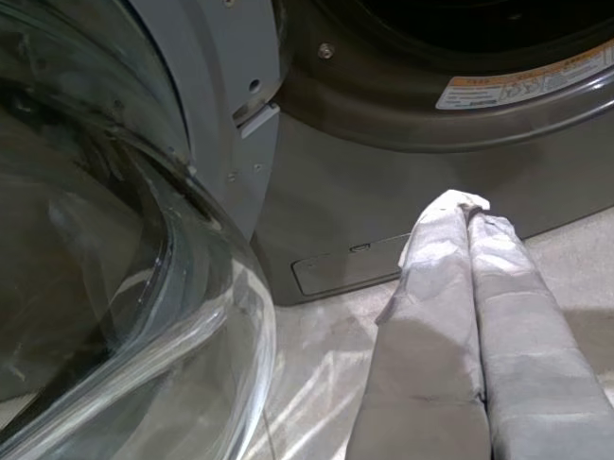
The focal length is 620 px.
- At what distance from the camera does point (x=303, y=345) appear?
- 0.843 metres
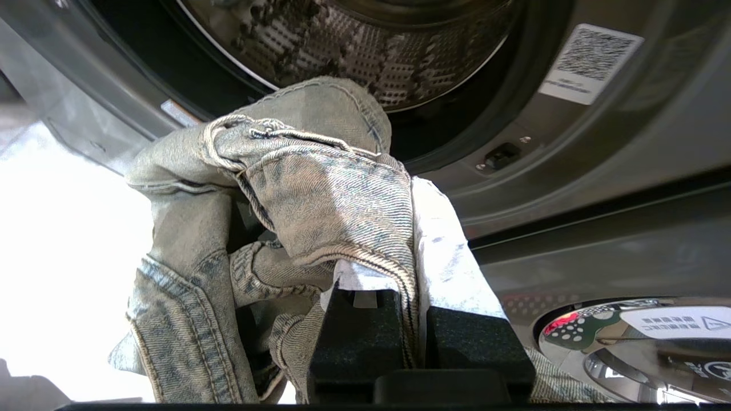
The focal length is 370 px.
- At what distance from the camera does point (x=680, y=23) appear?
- 0.225 metres
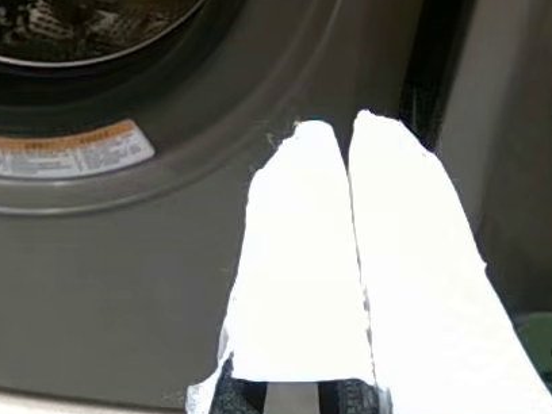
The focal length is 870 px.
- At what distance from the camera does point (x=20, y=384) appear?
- 0.966 metres
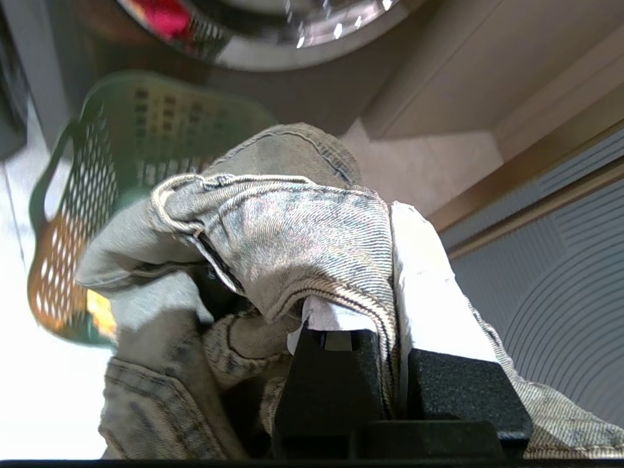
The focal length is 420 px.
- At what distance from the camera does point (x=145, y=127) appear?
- 0.689 metres
